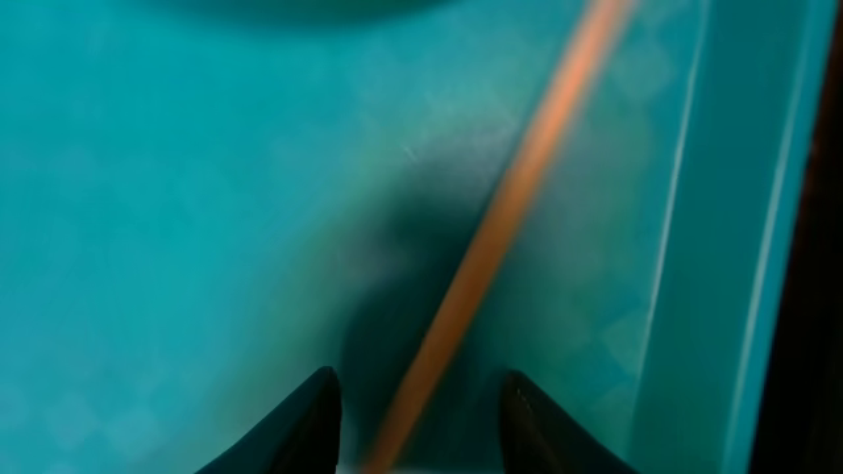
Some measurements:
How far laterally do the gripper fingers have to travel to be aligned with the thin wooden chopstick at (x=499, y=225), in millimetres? Right: 19 millimetres.
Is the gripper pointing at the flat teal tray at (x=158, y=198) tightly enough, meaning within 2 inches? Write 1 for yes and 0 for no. 0
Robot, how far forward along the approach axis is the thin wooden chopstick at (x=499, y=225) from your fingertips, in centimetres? ~1.9 centimetres.
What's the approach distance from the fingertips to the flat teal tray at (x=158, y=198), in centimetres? ~2.7 centimetres.
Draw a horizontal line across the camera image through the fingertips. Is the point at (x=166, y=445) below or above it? Below.
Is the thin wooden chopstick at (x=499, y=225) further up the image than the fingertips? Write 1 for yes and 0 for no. 1.
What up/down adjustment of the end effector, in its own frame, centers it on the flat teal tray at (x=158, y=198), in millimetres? Up: 36 millimetres.
